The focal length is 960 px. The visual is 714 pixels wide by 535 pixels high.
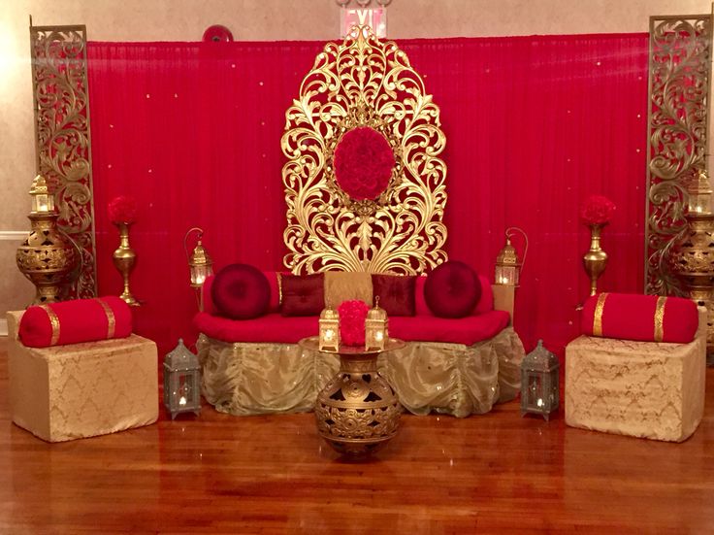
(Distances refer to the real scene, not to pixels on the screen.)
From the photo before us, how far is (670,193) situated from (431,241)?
146 cm

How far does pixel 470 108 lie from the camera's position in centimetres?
586

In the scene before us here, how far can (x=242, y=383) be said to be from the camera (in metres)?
4.87

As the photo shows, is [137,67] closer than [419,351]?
No

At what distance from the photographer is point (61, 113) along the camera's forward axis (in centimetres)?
605

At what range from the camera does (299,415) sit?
486 centimetres

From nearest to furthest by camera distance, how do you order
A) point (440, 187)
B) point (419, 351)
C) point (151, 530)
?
point (151, 530)
point (419, 351)
point (440, 187)

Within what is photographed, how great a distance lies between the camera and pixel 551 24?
630cm

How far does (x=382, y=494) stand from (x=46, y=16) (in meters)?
4.57

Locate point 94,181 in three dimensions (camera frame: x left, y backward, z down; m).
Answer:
(1.66, -6.08, -0.55)

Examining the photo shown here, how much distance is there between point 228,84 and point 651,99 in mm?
2560

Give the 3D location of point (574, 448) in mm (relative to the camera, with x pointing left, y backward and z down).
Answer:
(-960, -4242, 796)

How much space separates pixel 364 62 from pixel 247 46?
0.73m

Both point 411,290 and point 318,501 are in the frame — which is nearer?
point 318,501

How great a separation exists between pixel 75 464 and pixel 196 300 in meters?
2.12

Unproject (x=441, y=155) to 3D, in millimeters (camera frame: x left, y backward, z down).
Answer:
(-520, -5898, -684)

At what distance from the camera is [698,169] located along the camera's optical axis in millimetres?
5695

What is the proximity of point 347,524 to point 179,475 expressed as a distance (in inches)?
34.3

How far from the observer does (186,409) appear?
15.6 feet

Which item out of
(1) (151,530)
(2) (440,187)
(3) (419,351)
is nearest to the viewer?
(1) (151,530)

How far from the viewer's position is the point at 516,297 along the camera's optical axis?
6.00 m

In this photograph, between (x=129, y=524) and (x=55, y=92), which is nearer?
(x=129, y=524)

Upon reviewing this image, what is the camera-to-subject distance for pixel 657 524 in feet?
11.0
